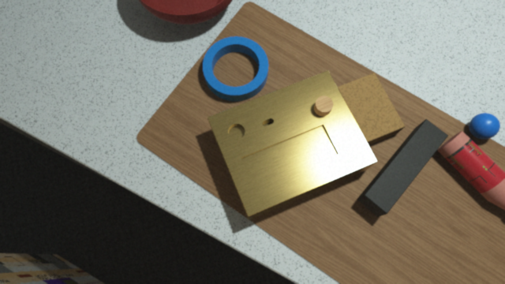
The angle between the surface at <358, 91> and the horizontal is 0 deg.
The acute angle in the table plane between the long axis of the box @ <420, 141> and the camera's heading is 43 deg.
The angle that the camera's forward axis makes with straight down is 17 deg.
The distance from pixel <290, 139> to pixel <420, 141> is 19cm.
